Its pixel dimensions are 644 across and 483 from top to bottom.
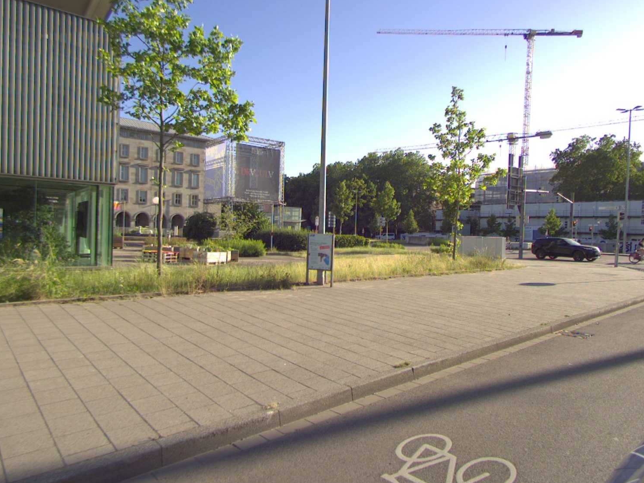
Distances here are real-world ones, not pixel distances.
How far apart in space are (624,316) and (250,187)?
95.0 feet

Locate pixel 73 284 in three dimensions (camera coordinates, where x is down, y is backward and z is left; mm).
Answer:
(784, -7853, 4677)

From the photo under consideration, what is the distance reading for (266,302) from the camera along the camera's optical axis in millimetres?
7847

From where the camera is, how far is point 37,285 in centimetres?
694

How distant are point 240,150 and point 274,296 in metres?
27.4

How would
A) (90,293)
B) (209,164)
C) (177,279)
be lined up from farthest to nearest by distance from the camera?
(209,164)
(177,279)
(90,293)

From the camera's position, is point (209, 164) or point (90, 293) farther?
point (209, 164)

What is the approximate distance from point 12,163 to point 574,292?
15696 mm

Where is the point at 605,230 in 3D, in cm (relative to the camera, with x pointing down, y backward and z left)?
(-184, -7840, -4960)

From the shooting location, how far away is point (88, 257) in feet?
43.0

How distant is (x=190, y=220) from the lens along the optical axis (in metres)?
34.0

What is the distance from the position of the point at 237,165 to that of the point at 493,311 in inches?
1133

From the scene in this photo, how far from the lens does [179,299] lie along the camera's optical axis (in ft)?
25.5

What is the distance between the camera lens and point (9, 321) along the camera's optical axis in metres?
5.56

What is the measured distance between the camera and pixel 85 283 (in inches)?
340

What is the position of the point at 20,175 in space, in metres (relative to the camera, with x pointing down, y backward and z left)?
(-1.81, -11.84, 8.63)

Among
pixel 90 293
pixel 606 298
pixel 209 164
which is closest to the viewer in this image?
pixel 90 293

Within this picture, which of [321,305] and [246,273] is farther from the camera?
[246,273]

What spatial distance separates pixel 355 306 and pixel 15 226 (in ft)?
33.8

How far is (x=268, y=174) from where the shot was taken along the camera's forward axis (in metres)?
35.8

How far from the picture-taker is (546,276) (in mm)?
15046

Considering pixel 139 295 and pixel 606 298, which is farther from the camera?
pixel 606 298

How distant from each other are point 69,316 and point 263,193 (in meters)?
30.0
